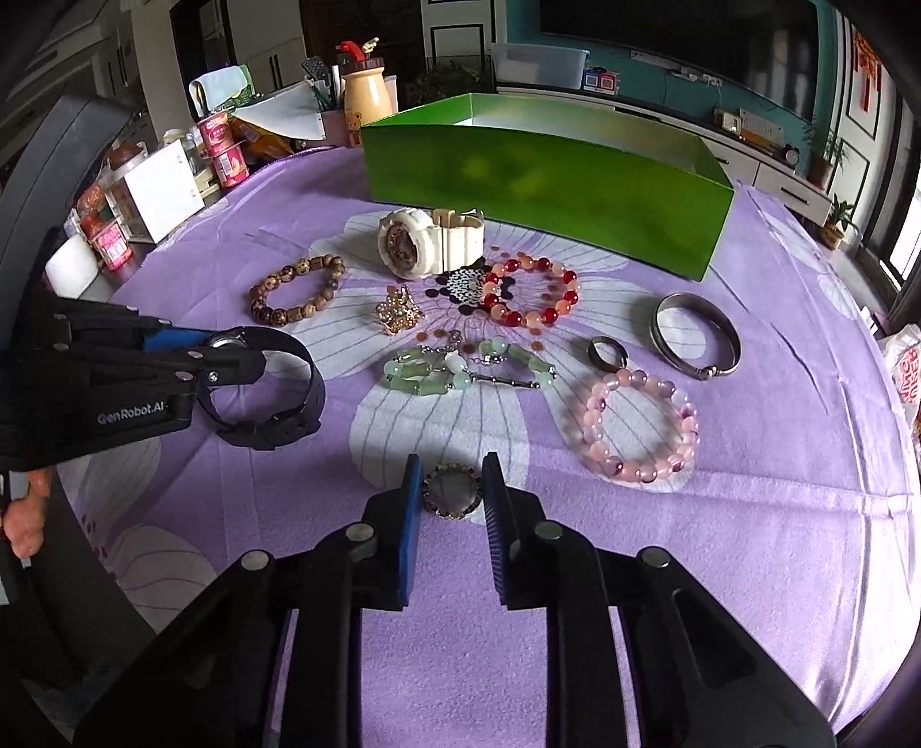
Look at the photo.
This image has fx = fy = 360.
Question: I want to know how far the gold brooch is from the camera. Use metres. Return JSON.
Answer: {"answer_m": 0.177}

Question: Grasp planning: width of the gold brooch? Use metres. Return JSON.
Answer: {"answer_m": 0.020}

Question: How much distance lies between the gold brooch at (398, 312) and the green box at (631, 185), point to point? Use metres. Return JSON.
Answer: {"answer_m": 0.161}

